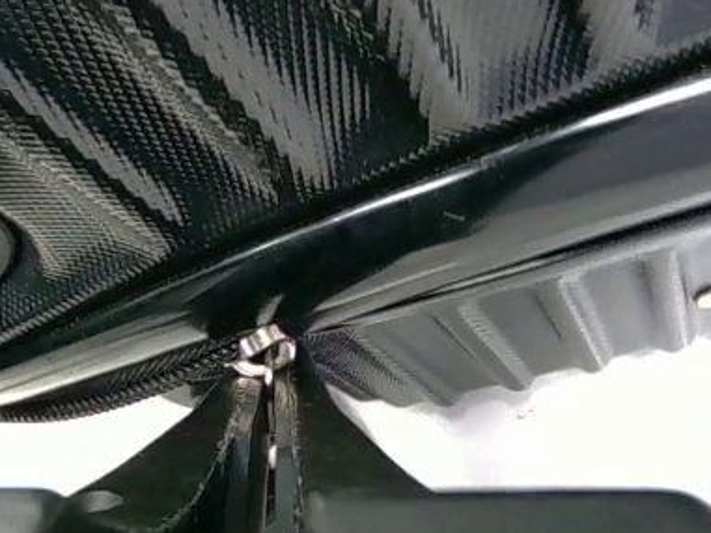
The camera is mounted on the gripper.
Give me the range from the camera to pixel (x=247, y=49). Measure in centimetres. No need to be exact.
Approximately 9 cm.
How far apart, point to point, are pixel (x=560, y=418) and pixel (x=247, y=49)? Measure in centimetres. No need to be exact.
Approximately 16 cm.
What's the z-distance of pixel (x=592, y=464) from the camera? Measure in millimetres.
204 mm from the camera.
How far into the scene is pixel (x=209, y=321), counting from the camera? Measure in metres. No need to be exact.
The depth is 0.12 m.
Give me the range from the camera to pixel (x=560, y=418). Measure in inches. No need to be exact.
8 in, roughly.
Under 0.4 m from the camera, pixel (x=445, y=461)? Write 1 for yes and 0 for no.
1
